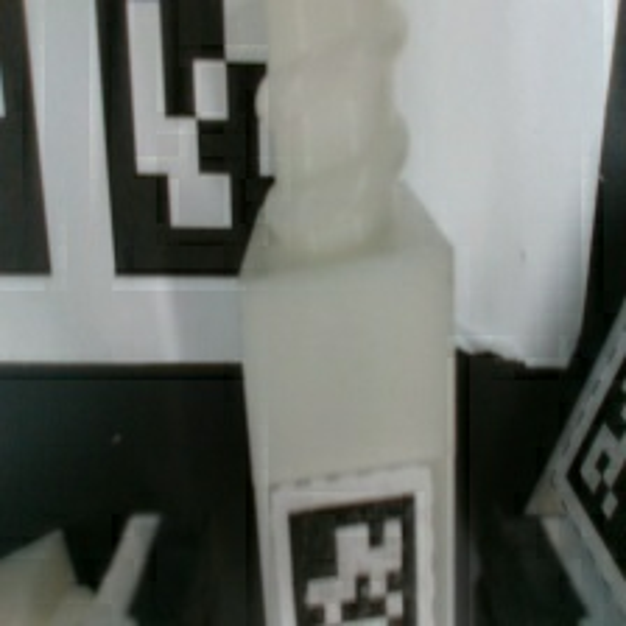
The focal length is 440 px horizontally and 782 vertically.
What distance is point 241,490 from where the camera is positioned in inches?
4.04

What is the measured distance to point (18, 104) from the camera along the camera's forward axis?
8.6 cm

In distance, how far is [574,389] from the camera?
0.099 m

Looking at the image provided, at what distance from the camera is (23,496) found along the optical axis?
10.1 cm

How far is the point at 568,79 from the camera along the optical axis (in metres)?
0.087

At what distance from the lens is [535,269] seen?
9.3 centimetres

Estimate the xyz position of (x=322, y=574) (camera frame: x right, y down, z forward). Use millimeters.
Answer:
(1, 24, 72)

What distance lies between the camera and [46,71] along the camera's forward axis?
85 millimetres

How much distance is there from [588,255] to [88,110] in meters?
0.103

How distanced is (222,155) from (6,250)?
0.151 feet

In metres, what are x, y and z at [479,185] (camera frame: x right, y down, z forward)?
(0.033, -0.014, 0.090)

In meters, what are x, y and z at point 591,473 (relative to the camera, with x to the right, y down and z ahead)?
(0.056, 0.019, 0.090)

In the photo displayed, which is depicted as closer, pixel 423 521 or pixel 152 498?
pixel 423 521

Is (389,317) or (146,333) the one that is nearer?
(389,317)

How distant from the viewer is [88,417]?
0.322 ft

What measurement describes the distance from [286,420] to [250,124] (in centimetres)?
3.7

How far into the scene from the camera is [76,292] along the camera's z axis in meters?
0.093

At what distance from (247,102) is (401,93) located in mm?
30

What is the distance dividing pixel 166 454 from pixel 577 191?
9.4 centimetres

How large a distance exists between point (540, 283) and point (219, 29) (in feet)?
0.235
